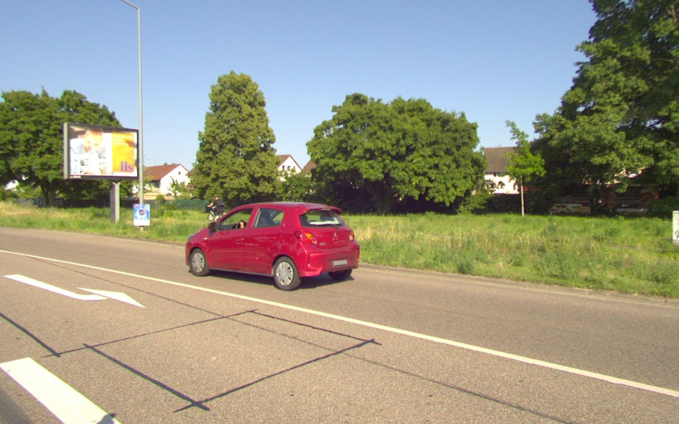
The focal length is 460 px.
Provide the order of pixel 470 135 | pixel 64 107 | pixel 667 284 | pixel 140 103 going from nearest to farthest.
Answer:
pixel 667 284 → pixel 140 103 → pixel 470 135 → pixel 64 107

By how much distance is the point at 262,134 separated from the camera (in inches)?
1880

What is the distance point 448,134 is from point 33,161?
1814 inches

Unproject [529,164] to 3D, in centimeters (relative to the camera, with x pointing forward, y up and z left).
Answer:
(3316, 338, -1372)

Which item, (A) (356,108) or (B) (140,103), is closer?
(B) (140,103)

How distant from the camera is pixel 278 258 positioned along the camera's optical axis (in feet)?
25.3

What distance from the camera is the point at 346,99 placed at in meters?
43.3

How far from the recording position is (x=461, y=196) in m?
37.3

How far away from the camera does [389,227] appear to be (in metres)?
7.39

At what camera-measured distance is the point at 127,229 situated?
2078 cm

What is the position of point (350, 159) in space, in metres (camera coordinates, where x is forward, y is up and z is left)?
(37.03, 4.13, -0.91)

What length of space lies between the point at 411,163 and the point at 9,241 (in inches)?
1061

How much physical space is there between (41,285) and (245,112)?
40.8 m

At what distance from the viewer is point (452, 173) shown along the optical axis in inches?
1458

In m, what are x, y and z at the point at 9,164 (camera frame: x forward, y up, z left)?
(51.99, 5.30, 37.64)

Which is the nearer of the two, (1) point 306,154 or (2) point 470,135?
(2) point 470,135

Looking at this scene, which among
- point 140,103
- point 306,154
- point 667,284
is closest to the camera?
point 667,284

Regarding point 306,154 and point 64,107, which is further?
point 64,107

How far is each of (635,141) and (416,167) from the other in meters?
14.6

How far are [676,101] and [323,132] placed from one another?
26.6 metres

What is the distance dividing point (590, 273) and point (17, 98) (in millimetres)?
66630

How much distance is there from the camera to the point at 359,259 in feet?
22.0

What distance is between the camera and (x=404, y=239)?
7589 millimetres
